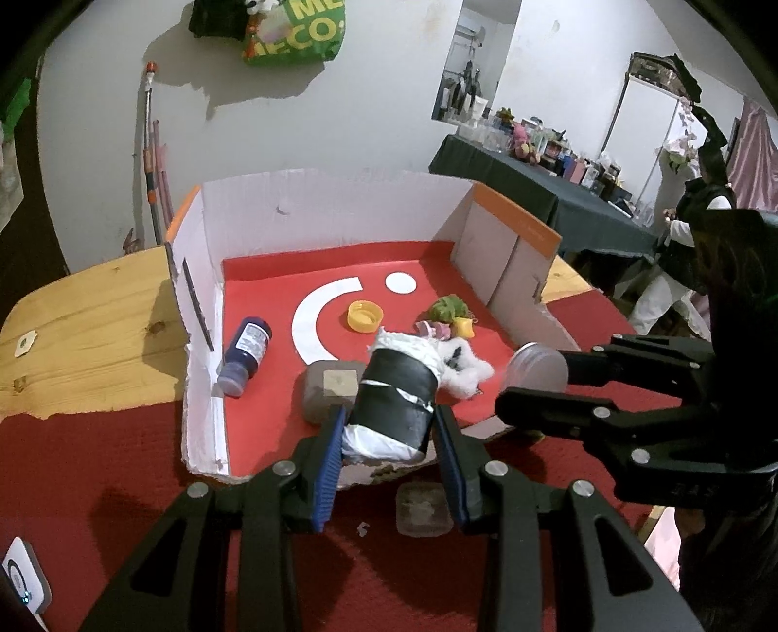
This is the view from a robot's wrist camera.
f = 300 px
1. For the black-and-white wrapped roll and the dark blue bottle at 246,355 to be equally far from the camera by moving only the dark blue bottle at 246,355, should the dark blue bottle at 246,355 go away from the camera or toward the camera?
toward the camera
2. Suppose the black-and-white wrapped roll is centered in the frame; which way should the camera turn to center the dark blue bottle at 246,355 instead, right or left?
left
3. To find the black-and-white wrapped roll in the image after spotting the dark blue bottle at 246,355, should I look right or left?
right
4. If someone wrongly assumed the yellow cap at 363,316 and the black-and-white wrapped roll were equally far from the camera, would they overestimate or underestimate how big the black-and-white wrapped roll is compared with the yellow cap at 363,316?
overestimate
